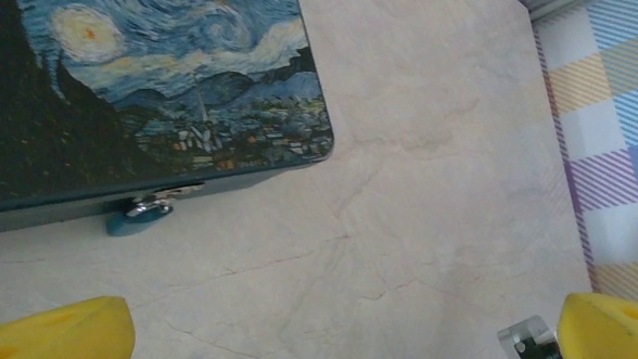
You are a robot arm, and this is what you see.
**Must the small blue padlock at column 139, row 212 go left or right to be in the horizontal centre of the picture?
[A] right
[B] left**
[A]

**Judging by the camera view, is the glossy painted tin at column 153, row 47 farther away than 300 millimetres from the gripper's fingertips, straight-line?
[A] Yes
[B] No**
[B]

**Which direction in the image, down or up, should the small blue padlock at column 139, row 212 be moved toward the glossy painted tin at column 153, row 47?
[A] up
[B] down**
[A]

